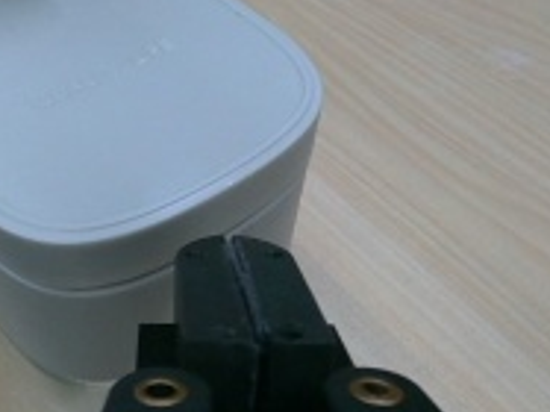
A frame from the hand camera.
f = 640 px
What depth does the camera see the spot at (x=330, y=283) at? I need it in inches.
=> Looks like 9.3 inches.
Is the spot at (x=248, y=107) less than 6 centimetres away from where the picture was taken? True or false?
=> False
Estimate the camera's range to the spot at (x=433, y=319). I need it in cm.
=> Maybe 23.2 centimetres.
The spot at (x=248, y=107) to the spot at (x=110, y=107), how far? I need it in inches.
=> Best guess: 1.0 inches.
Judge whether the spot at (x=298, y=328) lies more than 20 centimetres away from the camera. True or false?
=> False
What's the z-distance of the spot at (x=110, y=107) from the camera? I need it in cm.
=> Looks like 11.4 centimetres.
